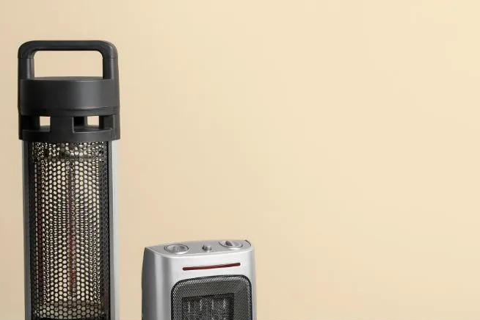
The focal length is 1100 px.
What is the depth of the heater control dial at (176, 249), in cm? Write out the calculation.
Edge pixels: (163, 249), (189, 247)
True size ≈ 5.6 cm
Size in the image = √((189 − 163)² + (249 − 247)²) = 26 px
Distance from the camera = focal length × true size ÷ size in the image = 1100 × 5.6 ÷ 26 = 236.9 cm
